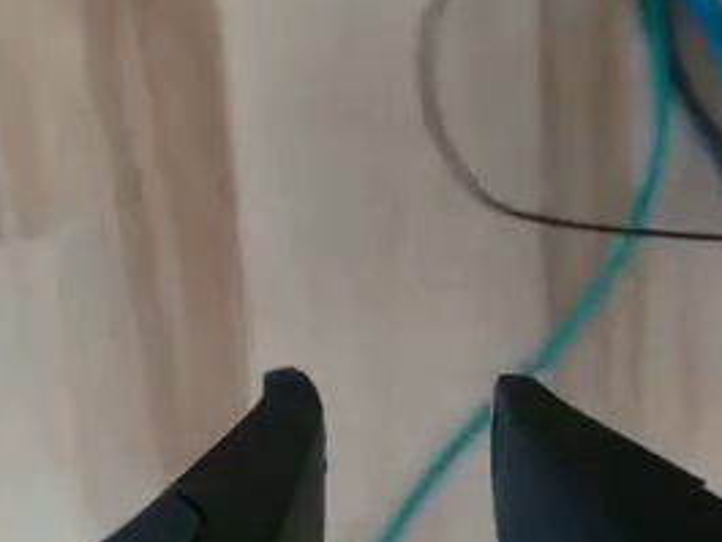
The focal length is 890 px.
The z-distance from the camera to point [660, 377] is 8.1 inches.
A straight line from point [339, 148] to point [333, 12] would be 1.2 inches long.
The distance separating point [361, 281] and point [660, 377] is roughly 2.8 inches.
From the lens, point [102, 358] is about 8.2 inches away.
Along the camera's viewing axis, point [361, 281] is 8.0 inches out.
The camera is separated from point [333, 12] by 7.7 inches.
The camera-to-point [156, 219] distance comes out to 8.0 inches.
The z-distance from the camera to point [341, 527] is 8.4 inches.
